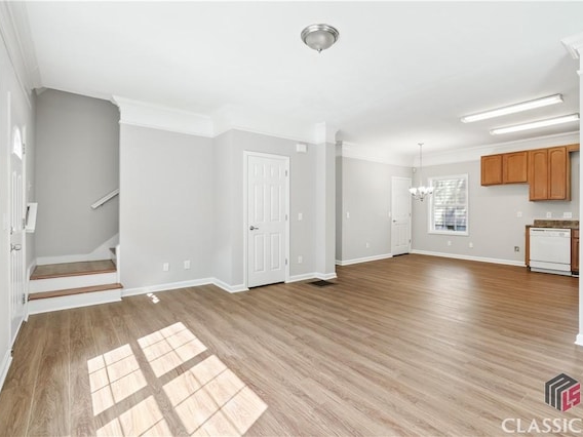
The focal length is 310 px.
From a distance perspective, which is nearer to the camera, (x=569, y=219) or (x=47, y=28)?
(x=47, y=28)

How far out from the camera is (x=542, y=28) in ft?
8.65

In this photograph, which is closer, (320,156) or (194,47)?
(194,47)

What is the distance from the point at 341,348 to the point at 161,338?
177 cm

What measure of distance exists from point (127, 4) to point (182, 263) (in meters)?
3.57

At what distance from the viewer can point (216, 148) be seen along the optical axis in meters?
5.26

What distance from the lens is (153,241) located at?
4.79 m

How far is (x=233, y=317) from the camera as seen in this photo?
368 cm

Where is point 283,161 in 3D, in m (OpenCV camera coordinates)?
(-0.13, -0.98, 5.34)

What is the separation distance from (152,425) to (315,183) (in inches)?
179

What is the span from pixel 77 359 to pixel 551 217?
8.33 metres

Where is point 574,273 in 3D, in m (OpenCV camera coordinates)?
(5.36, 1.04, 5.70)

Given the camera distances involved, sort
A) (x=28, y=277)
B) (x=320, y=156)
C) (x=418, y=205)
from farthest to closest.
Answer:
(x=418, y=205), (x=320, y=156), (x=28, y=277)

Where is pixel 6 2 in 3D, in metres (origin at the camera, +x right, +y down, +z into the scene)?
(-2.11, -1.61, 2.36)

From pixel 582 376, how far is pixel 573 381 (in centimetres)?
12

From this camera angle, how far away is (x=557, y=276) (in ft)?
19.0

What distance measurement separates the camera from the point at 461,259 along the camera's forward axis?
7.81 metres

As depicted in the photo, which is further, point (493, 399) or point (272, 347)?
point (272, 347)

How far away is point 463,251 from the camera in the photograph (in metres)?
7.83

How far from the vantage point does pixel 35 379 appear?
235 centimetres

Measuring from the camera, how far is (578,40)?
274cm

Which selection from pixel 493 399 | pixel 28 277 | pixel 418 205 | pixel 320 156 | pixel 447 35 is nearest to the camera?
pixel 493 399

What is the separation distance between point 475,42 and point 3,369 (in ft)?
15.7
